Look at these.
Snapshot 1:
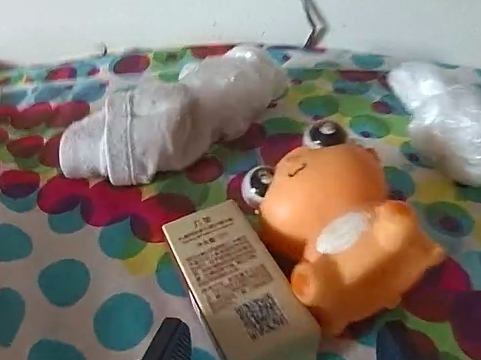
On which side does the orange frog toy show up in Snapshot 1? right
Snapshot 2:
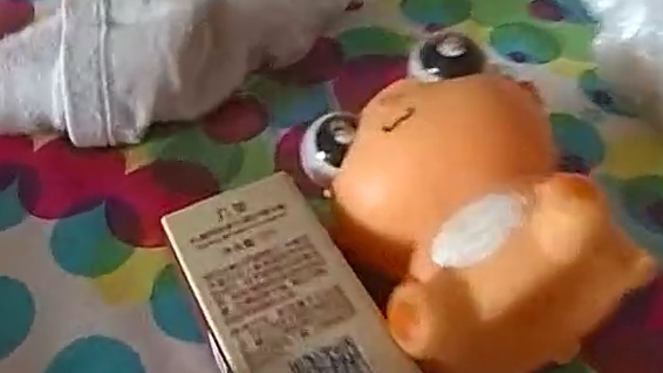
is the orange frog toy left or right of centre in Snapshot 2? right
